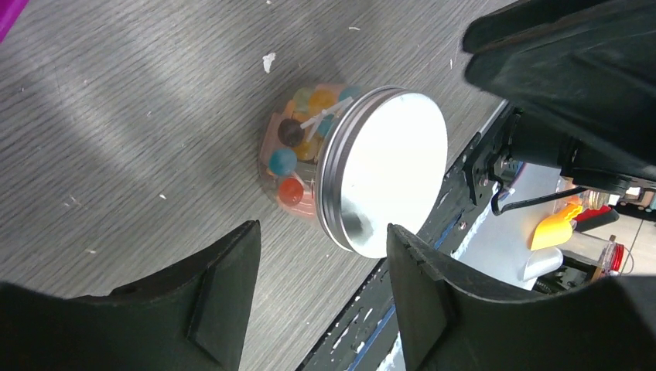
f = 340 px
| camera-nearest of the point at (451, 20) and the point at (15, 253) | the point at (15, 253) |
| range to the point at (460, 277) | 8.1 cm |
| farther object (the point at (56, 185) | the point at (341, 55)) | the point at (341, 55) |
